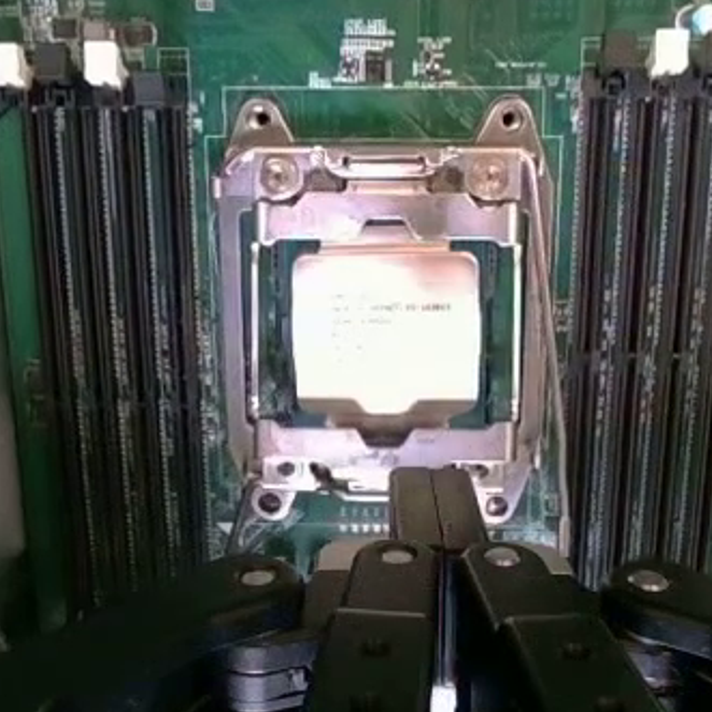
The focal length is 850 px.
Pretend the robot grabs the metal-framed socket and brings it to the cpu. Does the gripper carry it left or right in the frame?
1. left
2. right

2

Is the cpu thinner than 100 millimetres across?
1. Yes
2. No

1

